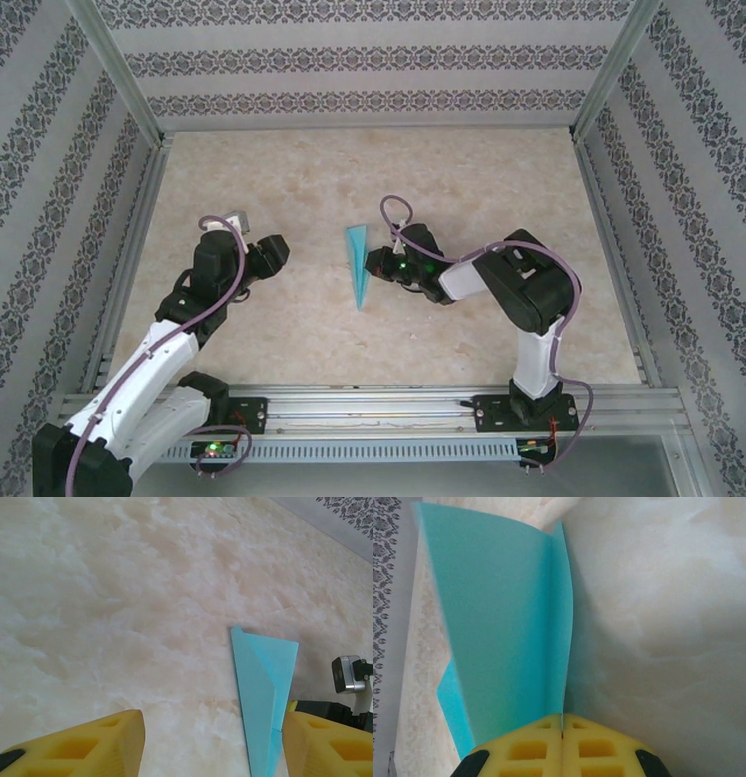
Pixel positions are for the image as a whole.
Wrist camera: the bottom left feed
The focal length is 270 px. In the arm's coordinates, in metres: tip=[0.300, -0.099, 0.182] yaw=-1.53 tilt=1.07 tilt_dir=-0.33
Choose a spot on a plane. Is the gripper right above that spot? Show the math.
Plane: at (263, 692)
Going straight down, the gripper lands at: (98, 749)
Error right in the image ≈ 0.150 m
Error up in the image ≈ 0.062 m
Image right, in the arm's axes = (cos(yaw), sin(yaw)) = (cos(-1.53), sin(-1.53)) = (0.041, -0.999)
Image up, in the arm's axes = (-sin(yaw), cos(yaw)) = (0.999, 0.041)
Move = error right × image right + error up × image up = 0.150 × (0.041, -0.999) + 0.062 × (0.999, 0.041) = (0.068, -0.147) m
Goal = tip + move = (0.300, -0.099) + (0.068, -0.147) = (0.368, -0.246) m
Distance to move = √(0.068² + (-0.147)²) = 0.162 m
Lined up (within 0.02 m)? 0.162 ≥ 0.02, so no
